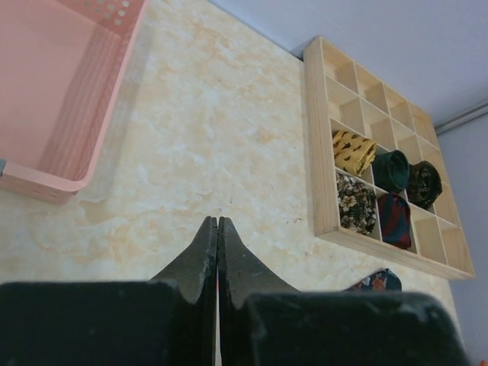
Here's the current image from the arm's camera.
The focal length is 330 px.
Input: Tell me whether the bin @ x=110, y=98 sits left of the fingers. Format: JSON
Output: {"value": true}
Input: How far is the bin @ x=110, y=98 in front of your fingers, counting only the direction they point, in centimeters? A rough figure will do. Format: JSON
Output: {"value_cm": 20}
